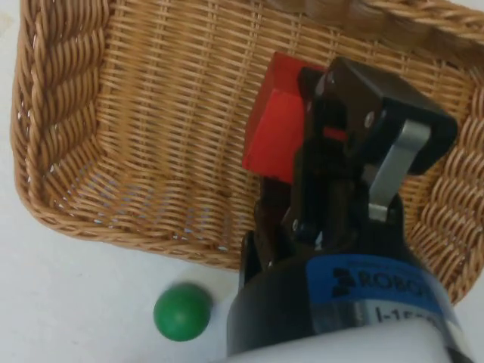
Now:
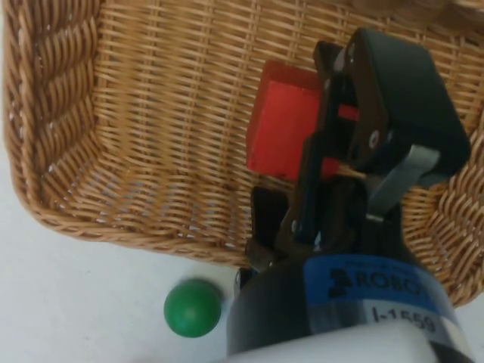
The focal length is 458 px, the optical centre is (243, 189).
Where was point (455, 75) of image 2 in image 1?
[437, 95]
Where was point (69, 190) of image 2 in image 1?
[68, 191]
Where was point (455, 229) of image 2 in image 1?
[437, 239]
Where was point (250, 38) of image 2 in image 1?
[249, 53]
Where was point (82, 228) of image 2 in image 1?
[80, 227]
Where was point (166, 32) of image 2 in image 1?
[170, 45]
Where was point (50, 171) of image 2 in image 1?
[51, 171]
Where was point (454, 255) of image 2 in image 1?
[435, 264]
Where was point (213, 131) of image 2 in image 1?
[210, 139]
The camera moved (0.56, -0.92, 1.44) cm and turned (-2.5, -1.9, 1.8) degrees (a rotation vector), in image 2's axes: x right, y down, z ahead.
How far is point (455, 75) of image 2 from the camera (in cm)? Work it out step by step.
Match in image 1: (437, 95)
Lens distortion: small
Corrected for the turn = (437, 95) rotated by (2.5, 1.9, -1.8) degrees = (454, 66)
Disparity in y = 66 − 75 = -9 px, too small to triangulate
Depth ≈ 28.0 cm
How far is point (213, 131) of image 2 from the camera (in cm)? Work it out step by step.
Match in image 1: (210, 139)
Lens distortion: small
Corrected for the turn = (210, 139) rotated by (2.5, 1.9, -1.8) degrees = (223, 120)
Disparity in y = 120 − 131 = -11 px
Pixels from centre = 120 − 189 = -69 px
Depth = (focal length × move down − pixels from centre × move ahead) / disparity = (458 × (-0.92) − (-69) × 1.44) / (-11) = (-421.36 − (-99.36)) / (-11) = -322 / (-11) = 29.3 cm
